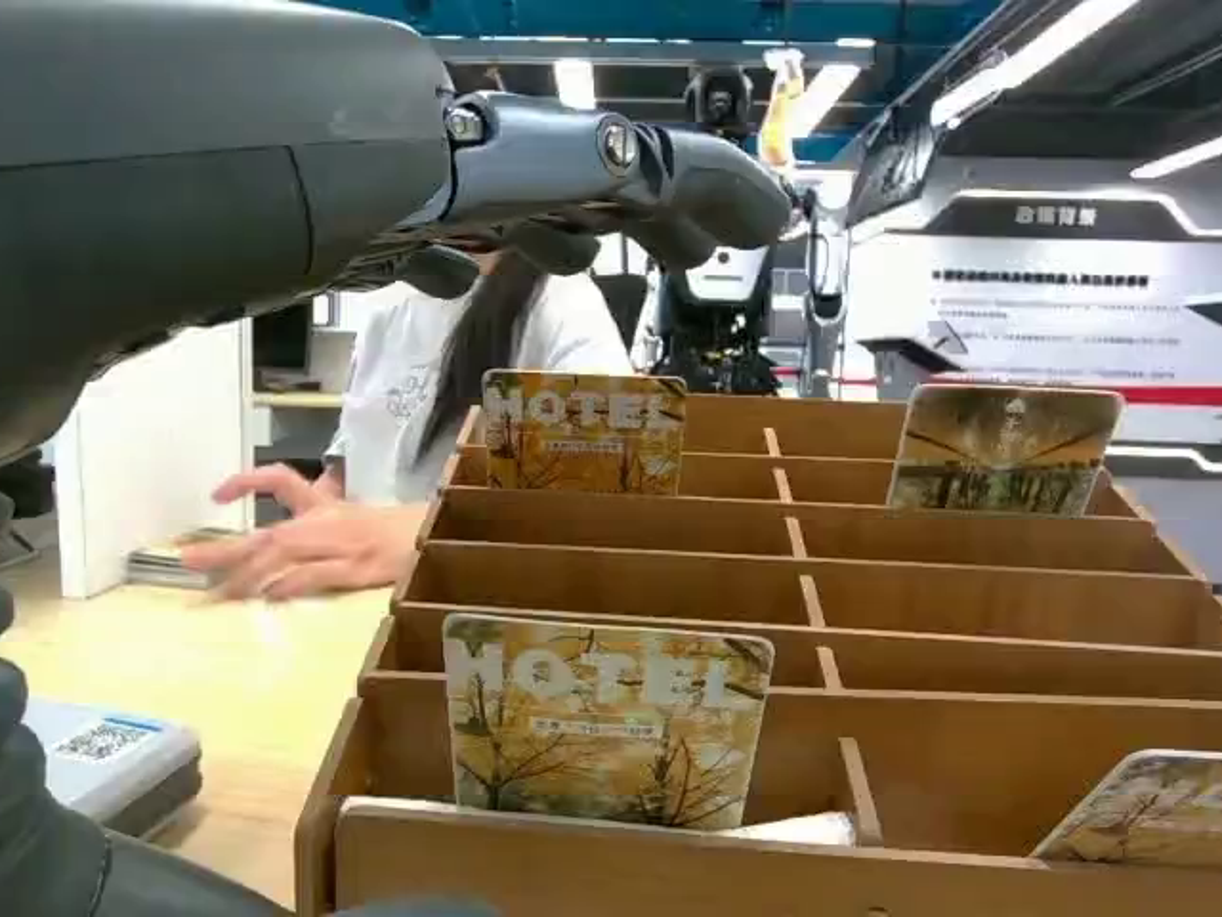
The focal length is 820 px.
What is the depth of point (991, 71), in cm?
358.3
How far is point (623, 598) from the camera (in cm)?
20.7
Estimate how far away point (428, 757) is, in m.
0.17
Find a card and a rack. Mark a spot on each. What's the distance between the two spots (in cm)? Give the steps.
Card: at (604, 719), depth ~ 14.1 cm
Rack: at (823, 652), depth ~ 17.6 cm
Difference across the image ~ 4.9 cm
Depth difference = 17.6 - 14.1 = 3.5 cm
Distance = sqrt(difference across the image**2 + depth difference**2) = sqrt(4.9**2 + 3.5**2) = 6.0 cm
